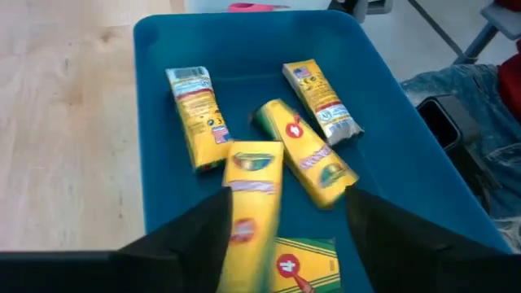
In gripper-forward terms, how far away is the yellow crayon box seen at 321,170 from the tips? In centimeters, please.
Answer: 9.1
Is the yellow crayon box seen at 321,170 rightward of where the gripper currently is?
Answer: Yes
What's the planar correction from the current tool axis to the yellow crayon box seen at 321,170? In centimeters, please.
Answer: 3.5 to the right, then 3.0 down
